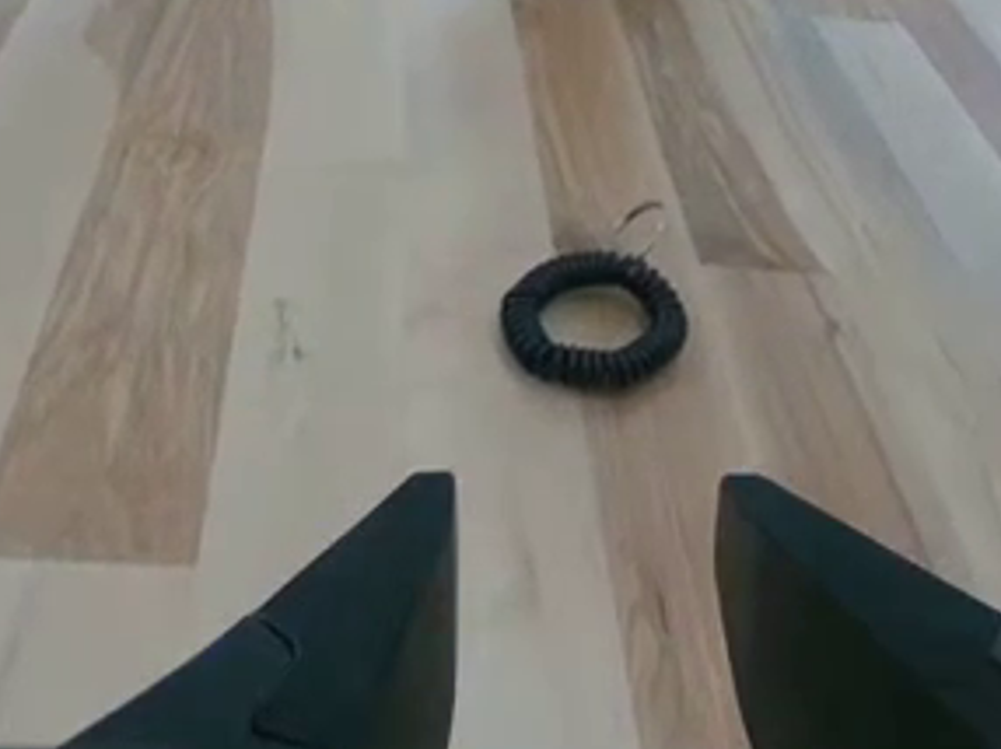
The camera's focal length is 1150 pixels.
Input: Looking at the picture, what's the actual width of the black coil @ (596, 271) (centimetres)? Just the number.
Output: 5.0
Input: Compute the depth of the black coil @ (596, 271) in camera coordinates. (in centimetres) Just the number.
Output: 31.5
